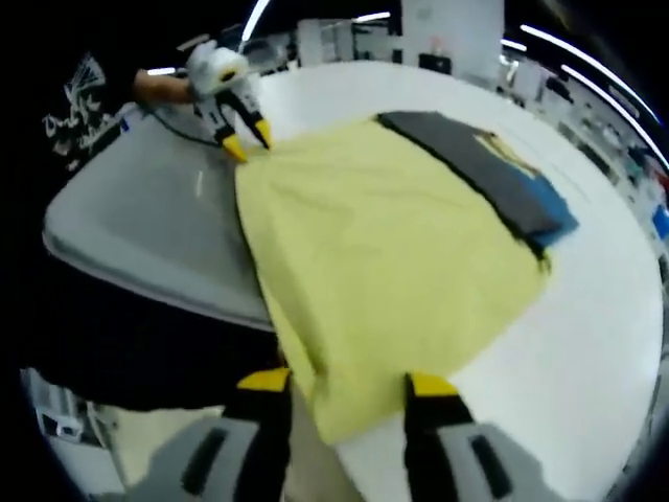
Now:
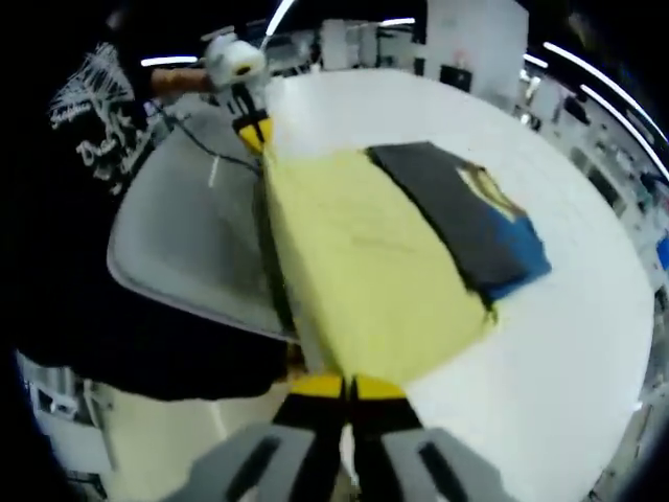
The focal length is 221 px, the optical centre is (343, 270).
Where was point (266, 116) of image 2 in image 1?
moved
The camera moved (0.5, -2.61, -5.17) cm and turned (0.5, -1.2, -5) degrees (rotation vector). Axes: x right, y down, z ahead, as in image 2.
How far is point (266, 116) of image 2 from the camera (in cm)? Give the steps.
In image 1: it moved, so can't triangulate
Estimated depth ≈ 25.5 cm
